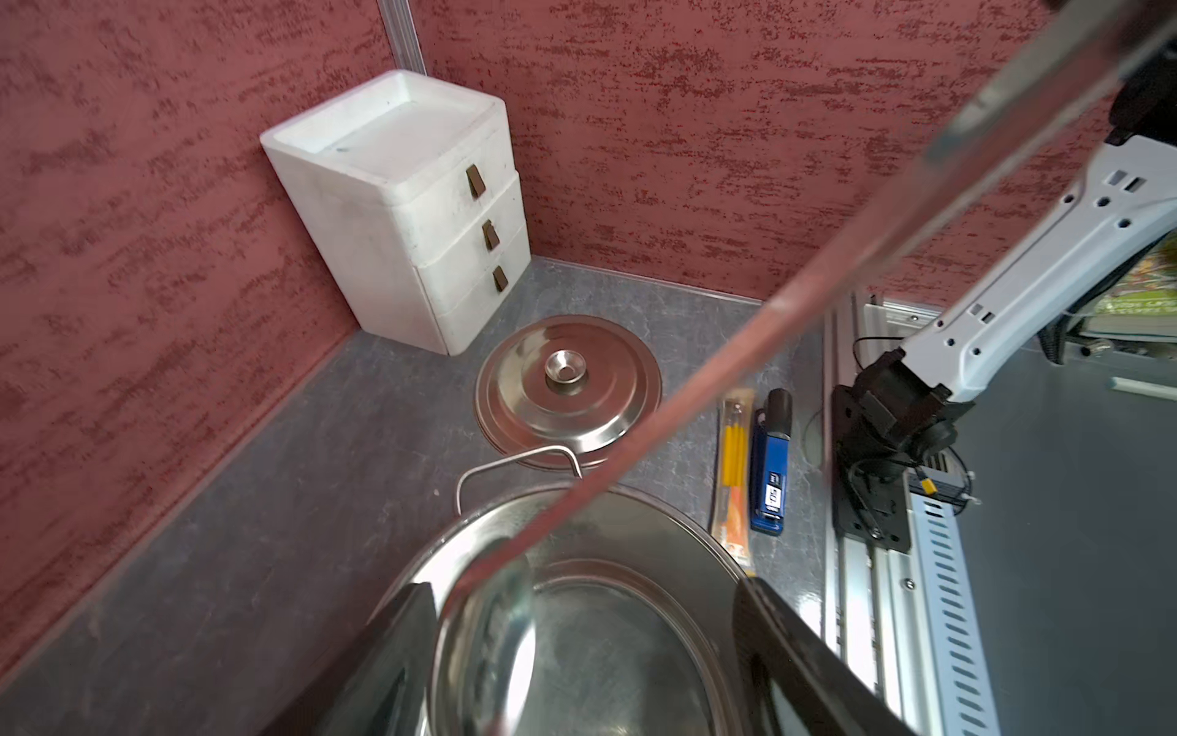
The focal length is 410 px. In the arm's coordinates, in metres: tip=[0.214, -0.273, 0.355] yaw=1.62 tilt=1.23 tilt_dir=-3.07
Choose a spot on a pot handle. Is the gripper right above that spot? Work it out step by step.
Pot handle: at (549, 448)
Going straight down, the gripper lands at: (602, 733)
Error right in the picture ≈ -0.058 m
Error up in the picture ≈ 0.256 m
Picture right, in the arm's axes = (cos(yaw), sin(yaw)) = (cos(1.62), sin(1.62)) = (-0.049, 0.999)
Picture up, in the arm's axes = (-sin(yaw), cos(yaw)) = (-0.999, -0.049)
Move = error right × picture right + error up × picture up = -0.058 × (-0.049, 0.999) + 0.256 × (-0.999, -0.049) = (-0.253, -0.070) m
New position = tip + move = (0.214, -0.273) + (-0.253, -0.070) = (-0.039, -0.343) m
Length of the move = √((-0.253)² + (-0.070)²) = 0.263 m
Lined up (within 0.02 m)? 0.263 ≥ 0.02, so no
